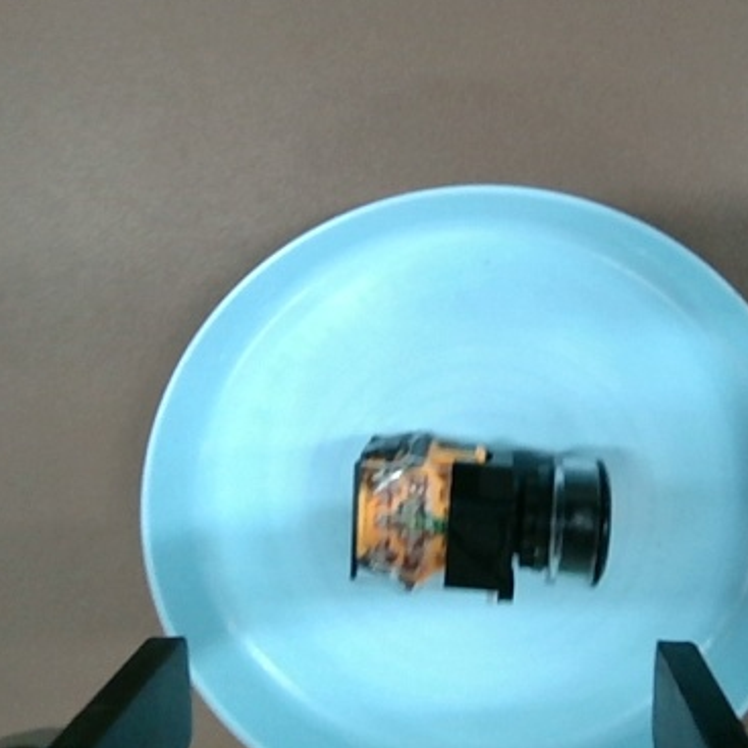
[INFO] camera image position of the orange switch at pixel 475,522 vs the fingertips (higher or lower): Higher
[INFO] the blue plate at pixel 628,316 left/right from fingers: Right 5.3 cm
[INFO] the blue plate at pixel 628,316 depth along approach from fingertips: 6.0 cm
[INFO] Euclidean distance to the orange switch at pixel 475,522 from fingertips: 4.8 cm
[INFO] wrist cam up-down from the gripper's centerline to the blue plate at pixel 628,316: Up 7.6 cm
